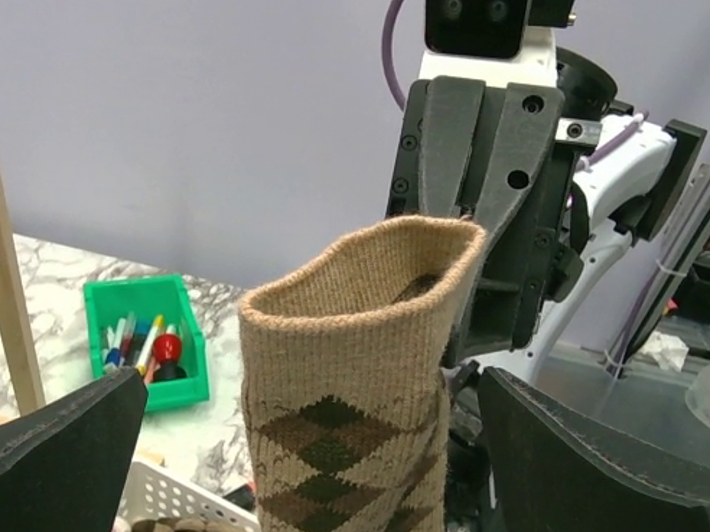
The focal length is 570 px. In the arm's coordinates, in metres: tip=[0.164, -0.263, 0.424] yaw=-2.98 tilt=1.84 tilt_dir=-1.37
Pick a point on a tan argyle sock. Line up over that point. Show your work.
Tan argyle sock: at (347, 335)
Where the gripper would land: (311, 381)
Gap right in the picture ≈ 0.004 m
Gap up in the picture ≈ -0.025 m (measured in the arm's xy plane; from this camera angle, the point appears above the landing spot)
Picture right, in the arm's axes = (cos(yaw), sin(yaw)) = (cos(-2.98), sin(-2.98)) = (-0.987, -0.161)
Picture up, in the arm's axes = (-sin(yaw), cos(yaw)) = (0.161, -0.987)
Move = gap right × picture right + gap up × picture up = 0.004 × (-0.987, -0.161) + (-0.025) × (0.161, -0.987) = (-0.008, 0.024) m
New position = tip + move = (0.164, -0.263) + (-0.008, 0.024) = (0.156, -0.239) m
Length of the move = √((-0.008)² + 0.024²) = 0.025 m
Lined up before moving (within 0.02 m)? 0.025 ≥ 0.02, so no
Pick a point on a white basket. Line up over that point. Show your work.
White basket: at (153, 493)
Where the gripper would land: (311, 381)
Gap right in the picture ≈ -0.112 m
Gap up in the picture ≈ 0.221 m (measured in the arm's xy plane; from this camera angle, the point appears below the landing spot)
Picture right, in the arm's axes = (cos(yaw), sin(yaw)) = (cos(-2.98), sin(-2.98)) = (-0.987, -0.161)
Picture up, in the arm's axes = (-sin(yaw), cos(yaw)) = (0.161, -0.987)
Move = gap right × picture right + gap up × picture up = -0.112 × (-0.987, -0.161) + 0.221 × (0.161, -0.987) = (0.146, -0.200) m
New position = tip + move = (0.164, -0.263) + (0.146, -0.200) = (0.310, -0.463) m
Length of the move = √(0.146² + (-0.200)²) = 0.248 m
Lined up before moving (within 0.02 m)? 0.248 ≥ 0.02, so no
